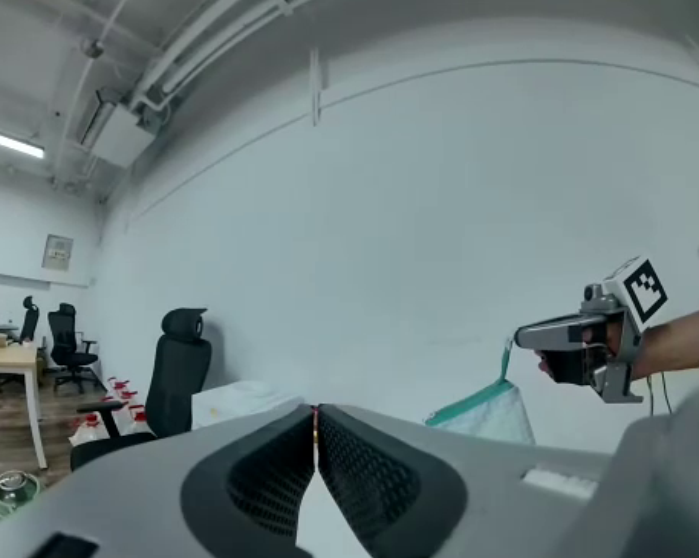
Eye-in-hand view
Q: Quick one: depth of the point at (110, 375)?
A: 1.80 m or so.
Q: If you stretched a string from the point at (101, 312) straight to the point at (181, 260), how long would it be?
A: 2.54 m
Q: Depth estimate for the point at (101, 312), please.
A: About 2.17 m.
